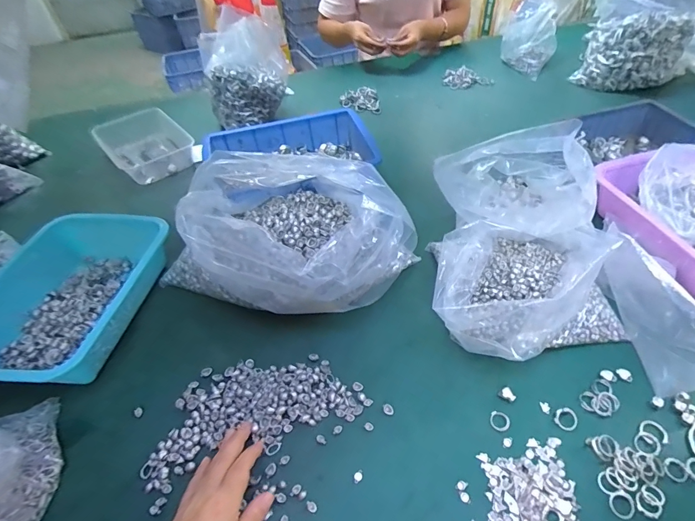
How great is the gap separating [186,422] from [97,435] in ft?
0.353

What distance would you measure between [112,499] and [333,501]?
0.234 meters

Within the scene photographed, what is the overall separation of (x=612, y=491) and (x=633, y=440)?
63 mm

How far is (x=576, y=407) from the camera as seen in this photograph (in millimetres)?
423

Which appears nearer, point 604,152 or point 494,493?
point 494,493

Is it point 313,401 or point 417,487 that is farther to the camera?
point 313,401

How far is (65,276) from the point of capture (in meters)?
0.672

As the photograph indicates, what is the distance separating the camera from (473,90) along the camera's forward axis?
0.973m

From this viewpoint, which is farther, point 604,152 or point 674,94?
point 674,94

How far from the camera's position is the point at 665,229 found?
496 millimetres

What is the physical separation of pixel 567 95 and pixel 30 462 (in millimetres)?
1184

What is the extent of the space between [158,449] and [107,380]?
0.472 feet

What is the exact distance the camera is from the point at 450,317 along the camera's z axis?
45.9cm

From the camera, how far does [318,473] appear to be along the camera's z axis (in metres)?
0.414

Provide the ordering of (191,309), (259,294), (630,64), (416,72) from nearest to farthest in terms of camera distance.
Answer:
(259,294) → (191,309) → (630,64) → (416,72)

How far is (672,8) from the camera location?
2.662 feet

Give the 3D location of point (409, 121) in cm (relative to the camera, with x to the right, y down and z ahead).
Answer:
(14.9, -33.1, 91.7)

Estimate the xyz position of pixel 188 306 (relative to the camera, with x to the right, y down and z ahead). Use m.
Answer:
(-0.229, 0.067, 0.586)

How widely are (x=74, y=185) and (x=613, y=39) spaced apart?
1.252 metres

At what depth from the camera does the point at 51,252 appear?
0.643 meters

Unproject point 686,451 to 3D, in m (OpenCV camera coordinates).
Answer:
(0.352, 0.198, 0.377)

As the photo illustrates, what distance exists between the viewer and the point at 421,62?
43.35 inches

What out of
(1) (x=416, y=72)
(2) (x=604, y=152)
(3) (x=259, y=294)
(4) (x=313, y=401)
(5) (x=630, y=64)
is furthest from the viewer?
(1) (x=416, y=72)
